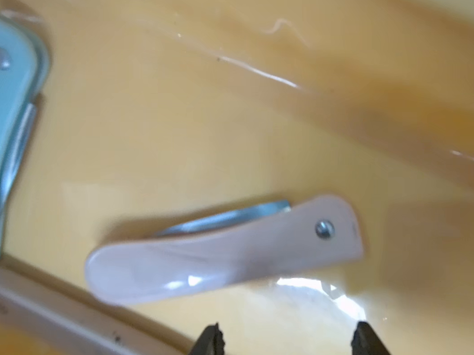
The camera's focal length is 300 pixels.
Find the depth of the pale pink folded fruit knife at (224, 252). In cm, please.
approx. 10.9 centimetres

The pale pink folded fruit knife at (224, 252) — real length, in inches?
approx. 4.1 inches

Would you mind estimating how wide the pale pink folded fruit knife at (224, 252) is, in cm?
approx. 2.6 centimetres

